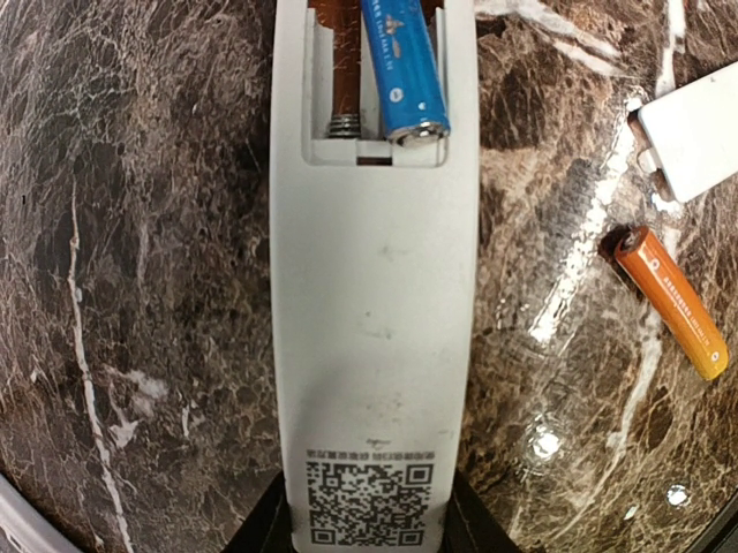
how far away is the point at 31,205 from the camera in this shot 10.8 centimeters
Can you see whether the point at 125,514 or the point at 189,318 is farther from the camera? The point at 125,514
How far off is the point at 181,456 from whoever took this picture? 11.1 centimeters
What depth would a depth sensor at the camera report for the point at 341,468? 7.2 centimeters
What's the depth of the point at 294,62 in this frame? 6.1 centimeters
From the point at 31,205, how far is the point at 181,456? 10.5 centimeters
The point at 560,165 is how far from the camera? 7.6 centimeters
